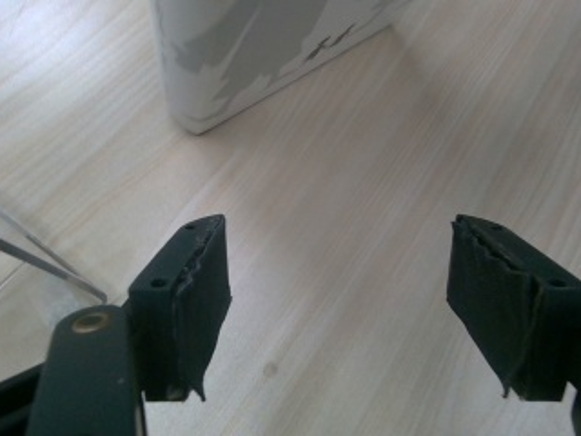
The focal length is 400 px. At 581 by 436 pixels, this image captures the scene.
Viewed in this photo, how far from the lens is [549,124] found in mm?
227

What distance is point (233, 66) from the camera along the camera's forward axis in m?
0.18

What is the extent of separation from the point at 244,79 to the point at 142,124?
66mm

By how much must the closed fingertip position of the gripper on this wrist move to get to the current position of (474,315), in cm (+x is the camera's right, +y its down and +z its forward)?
(2.9, 1.4, -2.5)

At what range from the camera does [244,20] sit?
6.18 inches

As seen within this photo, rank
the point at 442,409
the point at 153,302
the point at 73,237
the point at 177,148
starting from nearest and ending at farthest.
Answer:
the point at 153,302 < the point at 442,409 < the point at 73,237 < the point at 177,148

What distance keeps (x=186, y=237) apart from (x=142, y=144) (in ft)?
0.47

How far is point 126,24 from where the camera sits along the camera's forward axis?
0.811ft

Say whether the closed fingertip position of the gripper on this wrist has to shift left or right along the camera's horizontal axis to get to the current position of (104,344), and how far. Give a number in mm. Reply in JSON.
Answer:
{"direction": "left", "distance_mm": 42}

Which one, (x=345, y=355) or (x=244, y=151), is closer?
(x=345, y=355)

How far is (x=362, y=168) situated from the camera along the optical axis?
0.21 metres

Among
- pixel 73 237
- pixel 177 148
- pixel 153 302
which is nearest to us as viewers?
pixel 153 302

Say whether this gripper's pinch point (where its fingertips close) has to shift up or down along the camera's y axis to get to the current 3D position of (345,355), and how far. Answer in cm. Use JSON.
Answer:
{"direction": "down", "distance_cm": 5.3}

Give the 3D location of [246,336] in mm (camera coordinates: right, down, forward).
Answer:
(-20, 53, 176)

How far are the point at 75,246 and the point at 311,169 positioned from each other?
0.401ft

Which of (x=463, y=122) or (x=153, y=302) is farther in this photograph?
(x=463, y=122)

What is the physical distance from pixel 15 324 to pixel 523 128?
28.1cm

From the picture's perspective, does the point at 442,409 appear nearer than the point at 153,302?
No

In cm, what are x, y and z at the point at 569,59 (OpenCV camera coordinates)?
(18.0, -10.2, 24.7)

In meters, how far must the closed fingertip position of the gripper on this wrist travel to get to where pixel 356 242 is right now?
0.09

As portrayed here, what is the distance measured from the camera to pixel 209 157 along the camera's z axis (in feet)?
0.70

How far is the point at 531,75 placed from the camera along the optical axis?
241 mm

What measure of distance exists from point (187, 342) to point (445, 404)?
0.457ft

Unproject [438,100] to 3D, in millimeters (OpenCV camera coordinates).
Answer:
(88, -70, 232)

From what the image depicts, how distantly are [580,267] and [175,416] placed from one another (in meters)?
0.20

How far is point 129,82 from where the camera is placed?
23.0 centimetres

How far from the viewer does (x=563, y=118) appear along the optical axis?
22.8 cm
